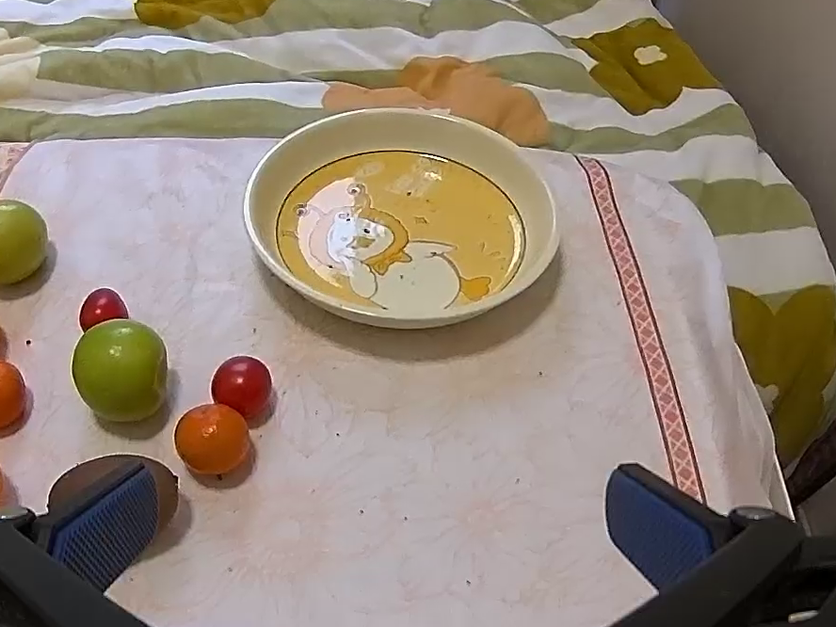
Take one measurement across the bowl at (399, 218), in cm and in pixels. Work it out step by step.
Actual span ≈ 19.5 cm
Edges: (245, 217), (555, 217)
Apparent span = 555 - 245 = 310 px
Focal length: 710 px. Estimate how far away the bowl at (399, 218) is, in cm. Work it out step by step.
Distance from the camera = focal length * actual span / apparent span = 710 * 19.5 / 310 = 44.7 cm
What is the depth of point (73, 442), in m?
0.35
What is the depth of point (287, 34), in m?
0.94
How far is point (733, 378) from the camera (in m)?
0.35
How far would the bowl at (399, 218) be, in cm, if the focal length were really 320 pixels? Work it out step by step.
Distance from the camera = focal length * actual span / apparent span = 320 * 19.5 / 310 = 20.1 cm
